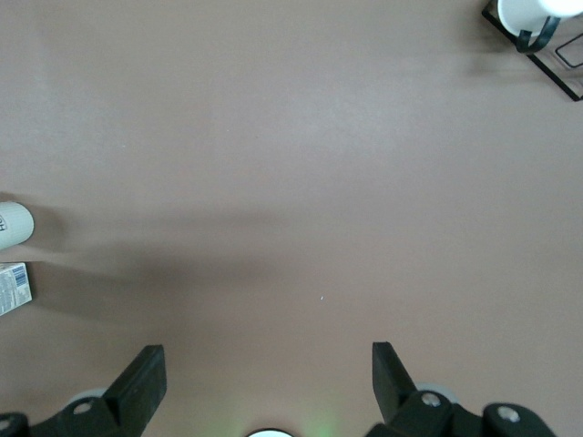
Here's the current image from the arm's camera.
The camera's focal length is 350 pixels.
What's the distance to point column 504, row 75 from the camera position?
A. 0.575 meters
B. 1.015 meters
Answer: A
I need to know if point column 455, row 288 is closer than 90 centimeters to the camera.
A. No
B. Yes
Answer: B
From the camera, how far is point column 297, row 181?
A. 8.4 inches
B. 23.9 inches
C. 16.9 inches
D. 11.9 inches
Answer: B
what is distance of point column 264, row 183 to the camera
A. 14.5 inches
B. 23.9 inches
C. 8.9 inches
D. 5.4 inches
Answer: B
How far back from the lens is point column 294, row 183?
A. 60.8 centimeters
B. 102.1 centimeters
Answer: A
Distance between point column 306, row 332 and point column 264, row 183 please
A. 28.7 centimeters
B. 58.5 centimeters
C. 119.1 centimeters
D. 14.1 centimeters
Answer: A
